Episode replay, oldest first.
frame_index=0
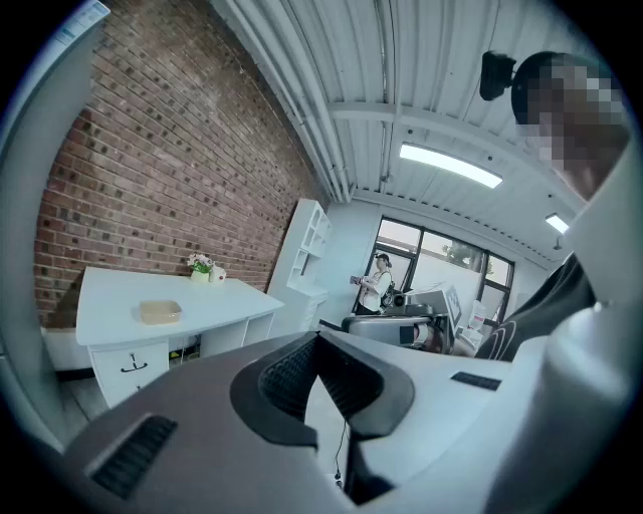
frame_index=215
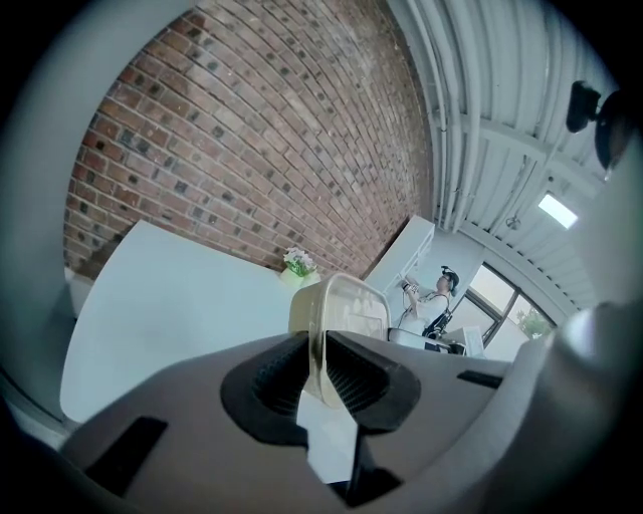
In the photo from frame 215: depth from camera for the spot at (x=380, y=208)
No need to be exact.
Maybe 1.2 meters.
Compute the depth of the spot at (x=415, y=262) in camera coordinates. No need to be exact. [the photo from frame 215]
Close to 1.7 meters.
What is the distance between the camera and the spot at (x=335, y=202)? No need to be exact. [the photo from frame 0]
Somewhere near 3.2 meters.
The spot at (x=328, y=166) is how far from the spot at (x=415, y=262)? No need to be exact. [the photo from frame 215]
It's about 1.6 meters.
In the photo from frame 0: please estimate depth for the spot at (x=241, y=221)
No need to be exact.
Approximately 1.3 meters.
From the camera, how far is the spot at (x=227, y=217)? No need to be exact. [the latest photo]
0.6 meters, roughly.
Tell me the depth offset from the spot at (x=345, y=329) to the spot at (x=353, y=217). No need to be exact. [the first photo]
Close to 2.9 meters.
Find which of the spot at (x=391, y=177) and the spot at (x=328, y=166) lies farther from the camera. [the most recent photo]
The spot at (x=391, y=177), it's more distant.
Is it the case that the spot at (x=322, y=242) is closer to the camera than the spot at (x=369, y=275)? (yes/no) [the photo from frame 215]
Yes
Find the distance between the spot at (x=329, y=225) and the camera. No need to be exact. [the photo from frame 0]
The camera is 2.6 meters from the spot at (x=329, y=225).
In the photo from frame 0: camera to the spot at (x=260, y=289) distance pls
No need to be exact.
Depth: 1.9 meters.
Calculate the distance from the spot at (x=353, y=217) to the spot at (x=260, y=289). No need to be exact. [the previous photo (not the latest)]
Just about 2.3 meters.
